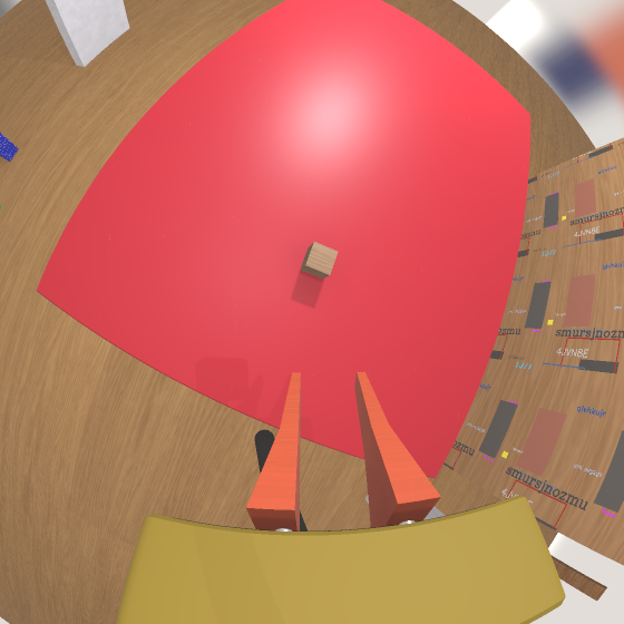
Question: depth check: point (545, 454) beyond the cube at (319, 260)?
1: Yes 2: No
Answer: 1

Question: depth check: point (226, 105) beyond point (582, 195)?
1: Yes 2: No
Answer: 2

Question: depth check: point (489, 150) beyond point (125, 332)?
1: Yes 2: No
Answer: 1

Question: depth check: point (52, 403) beyond point (590, 204)?
1: Yes 2: No
Answer: 1

Question: If you stretched a string from point (545, 454) straight to point (582, 195), how long would it be?
1: 244.5 centimeters 2: 123.7 centimeters 3: 62.6 centimeters 4: 31.6 centimeters
Answer: 3

Question: Measure the straight-line distance from the cube at (319, 260) to point (125, 332).
1: 11.6 centimeters 2: 23.2 centimeters 3: 46.7 centimeters
Answer: 2

Question: Between point (226, 105) and point (52, 403), how far is it?
1: 320.5 centimeters 2: 684.4 centimeters 3: 150.1 centimeters
Answer: 3

Question: what's the real distance point (489, 150) to point (590, 204)
1: 64.6 centimeters 2: 34.1 centimeters
Answer: 2

